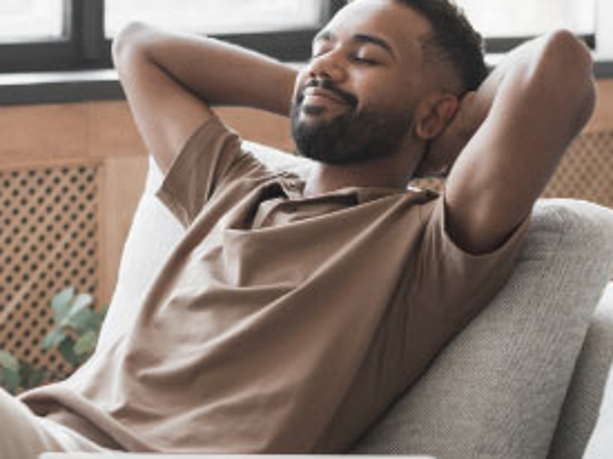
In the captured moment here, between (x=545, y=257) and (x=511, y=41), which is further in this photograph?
(x=511, y=41)

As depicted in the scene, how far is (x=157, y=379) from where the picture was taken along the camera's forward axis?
2.30m

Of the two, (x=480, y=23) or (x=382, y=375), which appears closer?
(x=382, y=375)

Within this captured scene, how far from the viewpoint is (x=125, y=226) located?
392 cm

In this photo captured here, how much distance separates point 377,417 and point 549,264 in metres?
0.26

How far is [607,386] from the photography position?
2071 mm

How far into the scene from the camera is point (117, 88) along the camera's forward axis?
12.6ft

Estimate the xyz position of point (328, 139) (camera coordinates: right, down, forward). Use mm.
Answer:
(27, -112, 2471)

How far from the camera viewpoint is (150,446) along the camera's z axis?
2201 mm

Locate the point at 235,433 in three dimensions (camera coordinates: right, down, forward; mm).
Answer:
(-79, 225, 2196)

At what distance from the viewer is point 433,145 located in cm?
255

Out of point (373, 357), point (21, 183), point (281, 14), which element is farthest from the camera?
point (281, 14)

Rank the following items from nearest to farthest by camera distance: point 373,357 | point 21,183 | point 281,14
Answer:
point 373,357, point 21,183, point 281,14

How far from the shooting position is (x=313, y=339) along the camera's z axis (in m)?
2.25

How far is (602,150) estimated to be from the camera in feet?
15.7

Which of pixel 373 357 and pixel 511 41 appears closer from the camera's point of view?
pixel 373 357

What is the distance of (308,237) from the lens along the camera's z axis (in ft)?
7.75

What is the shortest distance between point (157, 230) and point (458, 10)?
1.61 feet

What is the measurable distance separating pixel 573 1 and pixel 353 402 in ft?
9.98

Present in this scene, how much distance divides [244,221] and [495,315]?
388mm

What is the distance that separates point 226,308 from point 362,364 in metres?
0.20

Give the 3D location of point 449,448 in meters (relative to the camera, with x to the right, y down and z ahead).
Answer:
(0.16, 0.24, 2.19)

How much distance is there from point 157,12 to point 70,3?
0.26 m
